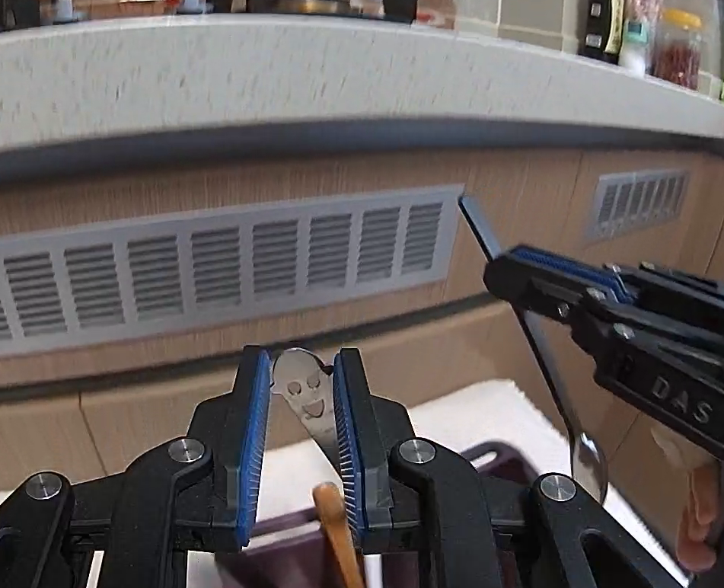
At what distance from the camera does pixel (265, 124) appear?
9.4 in
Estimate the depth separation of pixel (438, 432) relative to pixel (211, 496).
13.4 in
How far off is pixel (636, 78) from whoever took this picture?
13.6 in
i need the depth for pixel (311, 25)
7.9 in
